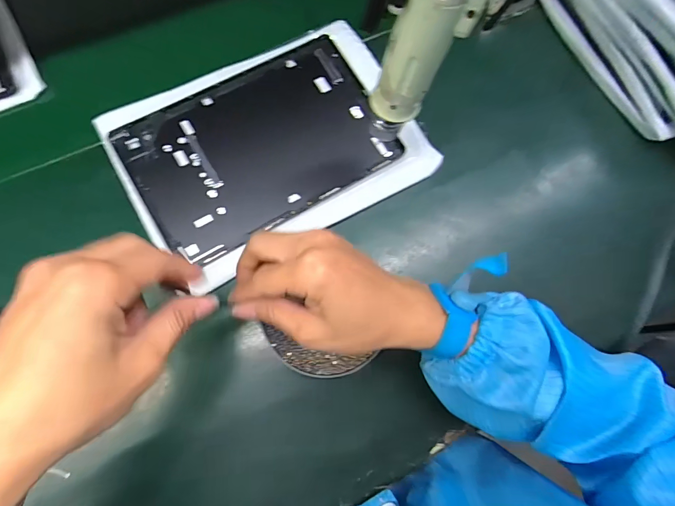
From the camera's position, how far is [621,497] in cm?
23.2

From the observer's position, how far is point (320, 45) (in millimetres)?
384

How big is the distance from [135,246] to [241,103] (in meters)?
0.231

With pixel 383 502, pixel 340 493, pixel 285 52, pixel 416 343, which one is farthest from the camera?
pixel 285 52

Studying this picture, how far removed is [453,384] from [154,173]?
1.007ft

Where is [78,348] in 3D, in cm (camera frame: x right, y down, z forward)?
(-10.3, 3.8, 13.7)

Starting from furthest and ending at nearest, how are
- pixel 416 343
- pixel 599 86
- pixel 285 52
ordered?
pixel 599 86 → pixel 285 52 → pixel 416 343

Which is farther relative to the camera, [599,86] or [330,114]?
[599,86]

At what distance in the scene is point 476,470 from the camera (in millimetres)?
315

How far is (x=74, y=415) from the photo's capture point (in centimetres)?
13.7

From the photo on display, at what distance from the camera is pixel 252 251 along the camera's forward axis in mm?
230

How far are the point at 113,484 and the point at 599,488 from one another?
373 mm

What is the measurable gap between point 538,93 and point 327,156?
0.329 m

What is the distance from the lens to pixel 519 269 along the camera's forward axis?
21.90 inches

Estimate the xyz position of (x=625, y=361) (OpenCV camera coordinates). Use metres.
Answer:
(0.198, 0.075, 0.259)

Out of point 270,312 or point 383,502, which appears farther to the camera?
point 383,502

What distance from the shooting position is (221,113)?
0.354m

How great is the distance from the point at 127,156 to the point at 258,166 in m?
0.121

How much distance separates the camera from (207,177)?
1.099 feet

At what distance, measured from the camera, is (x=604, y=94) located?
45.2cm

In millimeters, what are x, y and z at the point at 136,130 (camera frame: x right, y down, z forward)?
(-191, -116, 334)

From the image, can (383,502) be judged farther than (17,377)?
Yes

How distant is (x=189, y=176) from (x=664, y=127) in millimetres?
490
